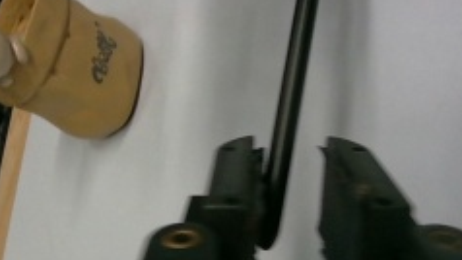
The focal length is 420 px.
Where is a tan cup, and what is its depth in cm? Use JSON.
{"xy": [74, 86], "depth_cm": 24.7}
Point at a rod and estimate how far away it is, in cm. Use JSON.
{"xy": [276, 171], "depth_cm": 11.2}
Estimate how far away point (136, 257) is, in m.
0.247
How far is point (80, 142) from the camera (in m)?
0.319
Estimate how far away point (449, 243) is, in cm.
7.1
